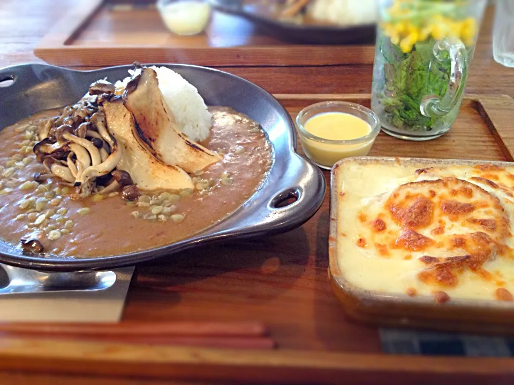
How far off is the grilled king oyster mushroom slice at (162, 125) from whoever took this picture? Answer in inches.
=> 16.9 inches
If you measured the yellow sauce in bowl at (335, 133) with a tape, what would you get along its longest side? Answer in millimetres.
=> 57 millimetres
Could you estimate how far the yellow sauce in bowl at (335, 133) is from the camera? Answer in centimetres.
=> 46.8 centimetres
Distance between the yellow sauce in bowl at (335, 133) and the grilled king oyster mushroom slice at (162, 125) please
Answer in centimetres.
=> 14.0 centimetres
